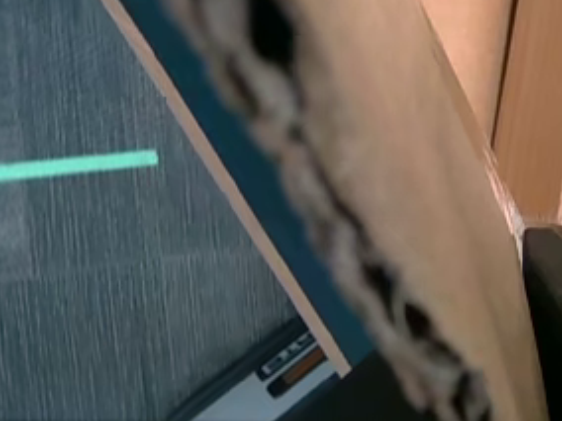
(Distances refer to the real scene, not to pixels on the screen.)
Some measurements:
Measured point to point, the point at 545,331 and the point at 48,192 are 827 mm apart.
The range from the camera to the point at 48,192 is 866 mm.
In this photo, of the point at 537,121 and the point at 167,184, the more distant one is the point at 167,184.
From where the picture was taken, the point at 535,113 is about 227 mm away.
